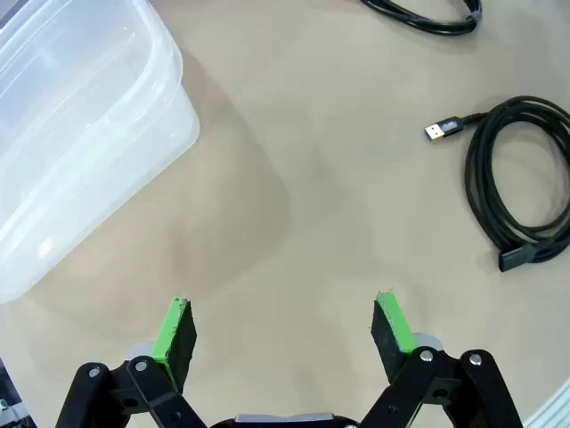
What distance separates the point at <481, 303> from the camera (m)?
0.222 metres
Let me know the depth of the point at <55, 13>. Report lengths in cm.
20.1 centimetres
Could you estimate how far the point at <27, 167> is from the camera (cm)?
27.5 centimetres
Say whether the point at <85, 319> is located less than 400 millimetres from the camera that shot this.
Yes
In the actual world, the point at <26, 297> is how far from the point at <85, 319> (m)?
0.098 metres
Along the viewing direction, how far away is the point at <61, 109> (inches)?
10.7 inches
